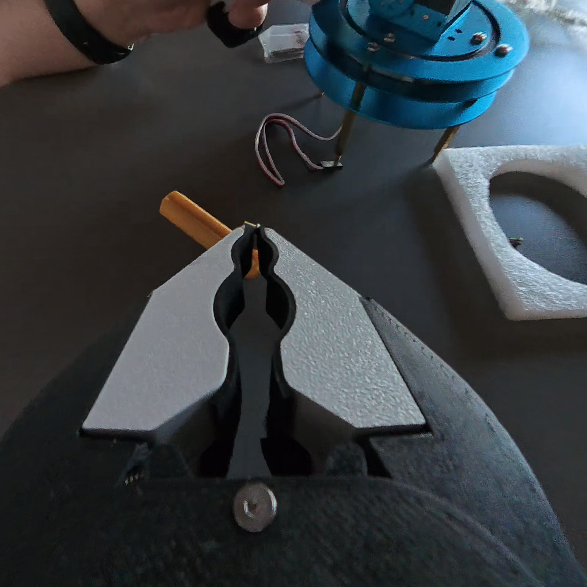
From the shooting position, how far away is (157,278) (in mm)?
187

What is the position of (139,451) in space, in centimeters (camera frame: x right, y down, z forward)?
(-2.7, 2.7, 6.2)

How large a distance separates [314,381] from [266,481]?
0.92 inches

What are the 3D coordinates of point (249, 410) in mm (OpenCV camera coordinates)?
(-21, 53, 168)

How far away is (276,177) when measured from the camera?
0.227m

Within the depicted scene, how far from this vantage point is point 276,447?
0.163 m

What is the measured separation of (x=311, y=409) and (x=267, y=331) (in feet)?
0.376

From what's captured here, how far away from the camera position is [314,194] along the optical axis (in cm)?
22.6

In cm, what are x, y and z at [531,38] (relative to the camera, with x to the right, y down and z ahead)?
(22.6, -24.6, 34.1)

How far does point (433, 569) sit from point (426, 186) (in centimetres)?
23.1

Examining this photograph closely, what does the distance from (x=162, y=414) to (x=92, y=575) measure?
0.081 ft

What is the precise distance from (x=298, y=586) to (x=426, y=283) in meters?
0.184

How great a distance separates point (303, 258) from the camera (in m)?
0.112

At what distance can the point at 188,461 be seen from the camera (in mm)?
75

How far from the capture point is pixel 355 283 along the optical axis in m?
0.203

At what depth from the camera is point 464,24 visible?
0.192 metres

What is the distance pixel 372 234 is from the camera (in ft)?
0.718
